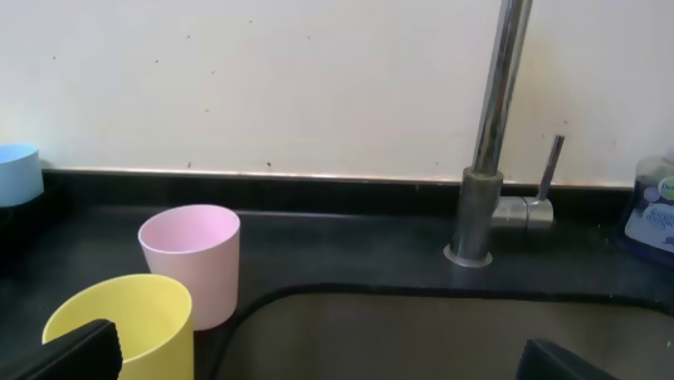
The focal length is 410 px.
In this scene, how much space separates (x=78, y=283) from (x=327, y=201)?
27.3cm

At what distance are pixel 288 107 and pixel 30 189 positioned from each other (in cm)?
30.2

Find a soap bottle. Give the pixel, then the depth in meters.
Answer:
[669, 209], 0.413 meters

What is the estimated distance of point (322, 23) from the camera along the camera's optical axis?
434 millimetres

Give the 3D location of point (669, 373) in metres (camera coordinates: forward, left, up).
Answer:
(0.353, -0.281, -0.155)

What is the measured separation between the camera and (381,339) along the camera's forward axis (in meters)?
0.376

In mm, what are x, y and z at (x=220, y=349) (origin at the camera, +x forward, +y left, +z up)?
(304, 88, -121)

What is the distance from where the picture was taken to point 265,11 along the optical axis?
430mm

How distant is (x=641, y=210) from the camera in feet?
1.421

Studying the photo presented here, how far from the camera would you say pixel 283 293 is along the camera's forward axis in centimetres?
36.9

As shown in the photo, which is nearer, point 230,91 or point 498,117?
point 498,117

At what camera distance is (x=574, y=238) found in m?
0.468

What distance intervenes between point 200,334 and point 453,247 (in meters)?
0.257

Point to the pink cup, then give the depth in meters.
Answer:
(191, 262), 0.284 meters

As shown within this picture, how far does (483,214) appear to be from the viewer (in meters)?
0.393

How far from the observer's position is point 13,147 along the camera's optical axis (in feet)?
1.541

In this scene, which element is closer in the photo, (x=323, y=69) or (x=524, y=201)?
(x=524, y=201)

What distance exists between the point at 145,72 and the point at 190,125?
0.242ft

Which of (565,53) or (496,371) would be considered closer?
(496,371)
